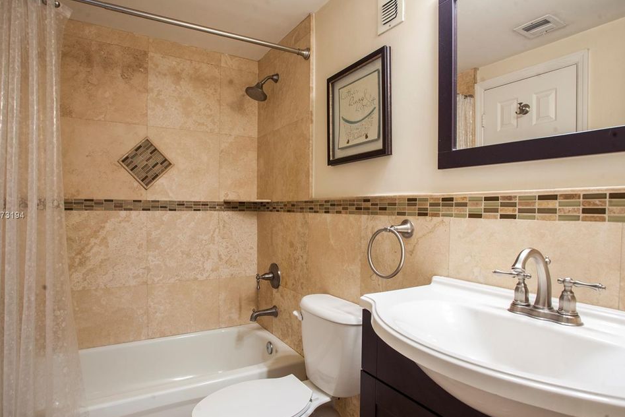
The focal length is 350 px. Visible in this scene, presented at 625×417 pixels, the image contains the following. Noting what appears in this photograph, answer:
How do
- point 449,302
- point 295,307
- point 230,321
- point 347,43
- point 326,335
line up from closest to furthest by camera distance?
point 449,302
point 326,335
point 347,43
point 295,307
point 230,321

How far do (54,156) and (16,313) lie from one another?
2.03ft

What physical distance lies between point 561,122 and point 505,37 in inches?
13.0

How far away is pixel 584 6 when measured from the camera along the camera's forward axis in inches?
34.9

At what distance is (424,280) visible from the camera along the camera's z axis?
1.25 meters

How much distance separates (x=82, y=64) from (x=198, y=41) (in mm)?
703

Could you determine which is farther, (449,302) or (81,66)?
(81,66)

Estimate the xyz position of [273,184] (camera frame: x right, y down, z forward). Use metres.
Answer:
(-0.26, -0.16, 2.38)

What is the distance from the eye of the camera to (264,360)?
230cm

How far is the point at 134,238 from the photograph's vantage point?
2.21m

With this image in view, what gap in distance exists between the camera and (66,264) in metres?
1.43

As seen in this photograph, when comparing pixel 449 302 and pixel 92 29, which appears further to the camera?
pixel 92 29

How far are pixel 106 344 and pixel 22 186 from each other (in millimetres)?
1207

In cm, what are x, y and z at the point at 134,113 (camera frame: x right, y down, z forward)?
(-112, -59, 221)

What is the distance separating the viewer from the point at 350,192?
1.68 meters

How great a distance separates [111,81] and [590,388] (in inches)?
100

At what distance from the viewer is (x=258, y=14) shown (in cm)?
199

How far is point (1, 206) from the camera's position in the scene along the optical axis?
1.32m

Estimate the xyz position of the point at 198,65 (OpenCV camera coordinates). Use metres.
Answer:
(-0.77, -0.97, 2.41)

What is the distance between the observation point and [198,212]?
241 cm

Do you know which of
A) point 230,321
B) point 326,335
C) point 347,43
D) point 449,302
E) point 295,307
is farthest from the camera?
point 230,321

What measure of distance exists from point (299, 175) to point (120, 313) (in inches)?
55.5

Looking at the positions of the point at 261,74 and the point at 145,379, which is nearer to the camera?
the point at 145,379
